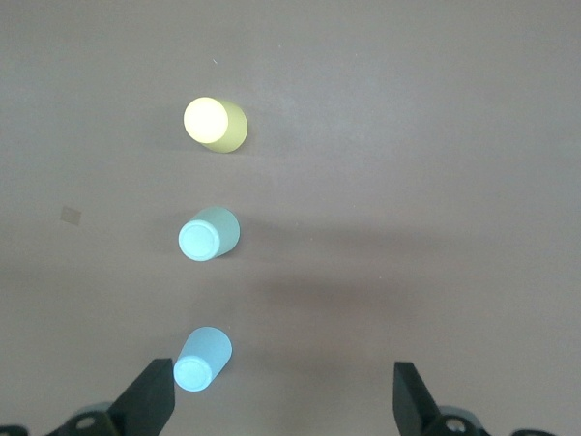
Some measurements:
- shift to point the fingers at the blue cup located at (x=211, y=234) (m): left: 0.119 and up: 0.020
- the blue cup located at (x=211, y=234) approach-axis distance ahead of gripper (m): 0.338
